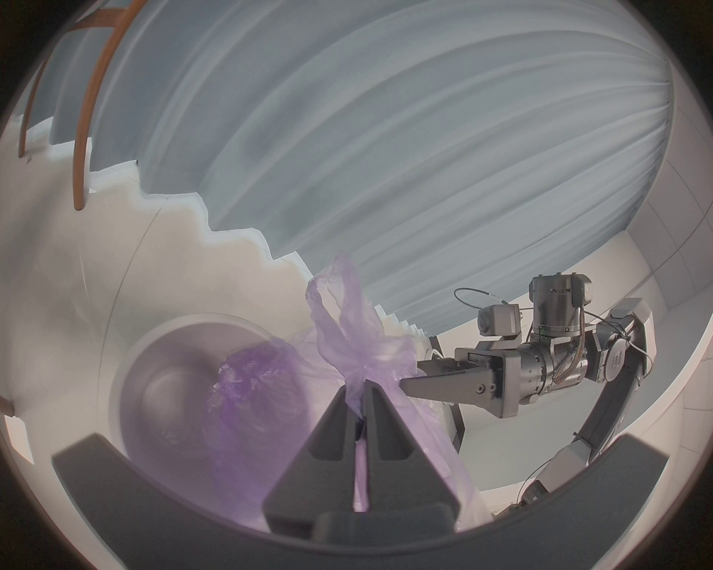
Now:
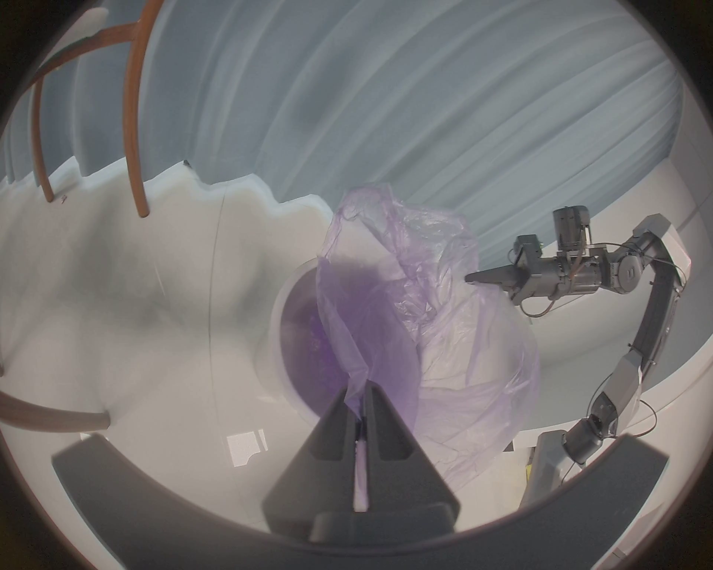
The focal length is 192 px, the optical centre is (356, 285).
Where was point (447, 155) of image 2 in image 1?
[398, 215]
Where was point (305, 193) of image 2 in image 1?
[245, 225]
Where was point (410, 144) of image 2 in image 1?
[359, 197]
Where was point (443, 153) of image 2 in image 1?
[394, 212]
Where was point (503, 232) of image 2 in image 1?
[445, 297]
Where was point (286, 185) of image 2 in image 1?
[222, 213]
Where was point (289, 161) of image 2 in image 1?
[229, 189]
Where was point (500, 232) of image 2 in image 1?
[446, 295]
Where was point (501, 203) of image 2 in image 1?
[449, 269]
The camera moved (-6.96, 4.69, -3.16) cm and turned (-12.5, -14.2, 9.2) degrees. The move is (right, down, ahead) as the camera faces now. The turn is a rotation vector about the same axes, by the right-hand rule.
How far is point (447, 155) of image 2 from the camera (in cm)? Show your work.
Same point in image 1: (398, 215)
Lens distortion: too large to triangulate
Depth ≈ 48.6 cm
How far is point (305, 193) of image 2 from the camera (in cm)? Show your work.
Same point in image 1: (245, 225)
Lens distortion: too large to triangulate
Depth ≈ 55.9 cm
